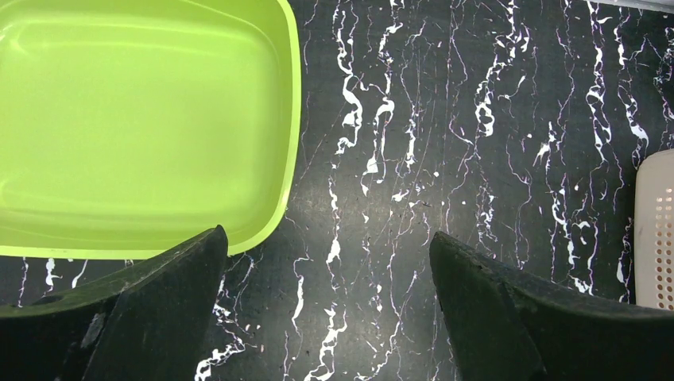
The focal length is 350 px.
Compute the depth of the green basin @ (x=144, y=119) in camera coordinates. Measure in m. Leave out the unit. 0.382
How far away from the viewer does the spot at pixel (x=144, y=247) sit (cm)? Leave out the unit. 30.8
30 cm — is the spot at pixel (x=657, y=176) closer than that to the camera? Nope
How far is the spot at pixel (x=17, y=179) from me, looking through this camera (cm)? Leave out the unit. 36.3
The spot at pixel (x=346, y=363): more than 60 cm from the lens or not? Nope
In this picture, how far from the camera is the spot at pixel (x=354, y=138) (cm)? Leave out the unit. 41.1
